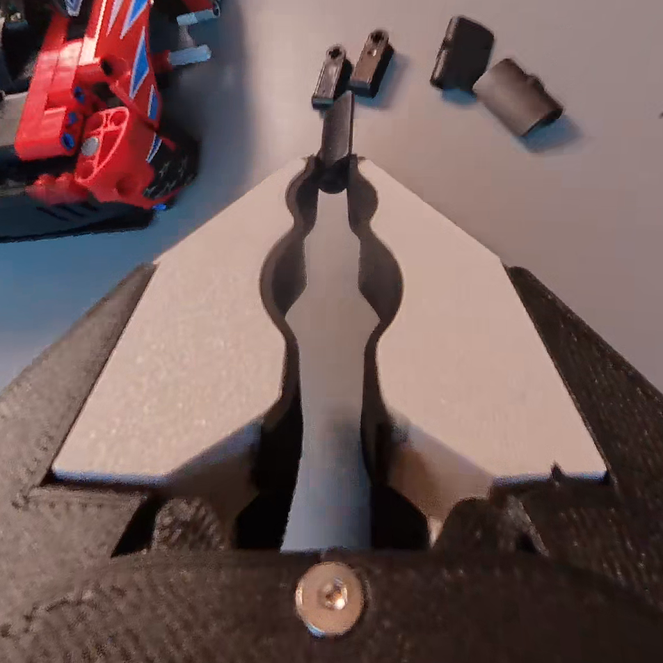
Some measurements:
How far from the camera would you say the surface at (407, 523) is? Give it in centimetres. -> 15.0 cm
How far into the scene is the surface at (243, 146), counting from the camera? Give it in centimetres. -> 18.7 cm
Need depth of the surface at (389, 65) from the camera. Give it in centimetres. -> 17.6 cm
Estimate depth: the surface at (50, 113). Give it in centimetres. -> 15.2 cm
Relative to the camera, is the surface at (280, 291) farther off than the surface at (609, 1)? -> No
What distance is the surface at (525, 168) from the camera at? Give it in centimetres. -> 15.6 cm
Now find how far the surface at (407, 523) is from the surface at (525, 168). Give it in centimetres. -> 10.0 cm
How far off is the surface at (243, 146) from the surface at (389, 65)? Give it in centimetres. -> 5.8 cm
